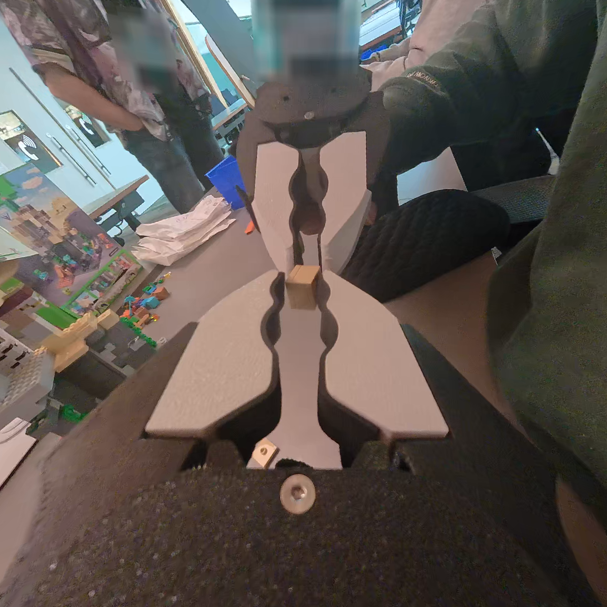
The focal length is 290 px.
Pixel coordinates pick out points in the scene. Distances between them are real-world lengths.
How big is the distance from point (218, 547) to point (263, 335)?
0.173ft

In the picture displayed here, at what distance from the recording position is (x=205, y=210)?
65.3 centimetres

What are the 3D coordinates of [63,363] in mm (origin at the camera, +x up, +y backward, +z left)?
(-58, -284, 234)

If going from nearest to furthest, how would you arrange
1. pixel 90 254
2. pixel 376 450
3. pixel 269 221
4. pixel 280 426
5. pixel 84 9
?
1. pixel 376 450
2. pixel 269 221
3. pixel 280 426
4. pixel 90 254
5. pixel 84 9

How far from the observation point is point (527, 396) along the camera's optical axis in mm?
158

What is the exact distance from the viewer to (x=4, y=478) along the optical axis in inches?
12.99

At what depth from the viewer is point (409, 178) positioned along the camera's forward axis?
432mm

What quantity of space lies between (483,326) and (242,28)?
1323mm

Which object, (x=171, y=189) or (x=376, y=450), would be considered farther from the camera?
(x=171, y=189)

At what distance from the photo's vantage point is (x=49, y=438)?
35.5 centimetres

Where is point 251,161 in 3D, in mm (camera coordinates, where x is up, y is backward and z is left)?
(86, -171, 31)

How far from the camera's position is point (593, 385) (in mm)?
125

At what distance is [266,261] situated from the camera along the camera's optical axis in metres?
0.44

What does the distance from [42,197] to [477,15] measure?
0.70 metres

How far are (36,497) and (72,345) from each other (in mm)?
151

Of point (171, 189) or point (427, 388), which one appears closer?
point (427, 388)

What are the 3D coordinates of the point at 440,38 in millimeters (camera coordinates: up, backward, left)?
(585, -618, -303)

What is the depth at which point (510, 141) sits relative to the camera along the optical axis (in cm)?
74.5

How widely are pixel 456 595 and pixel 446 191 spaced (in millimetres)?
370

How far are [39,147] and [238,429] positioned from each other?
19.906 feet

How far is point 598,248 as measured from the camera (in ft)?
0.44

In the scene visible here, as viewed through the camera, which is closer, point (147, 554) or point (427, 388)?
point (147, 554)

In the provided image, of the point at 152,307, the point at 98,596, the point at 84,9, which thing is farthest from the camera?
the point at 84,9
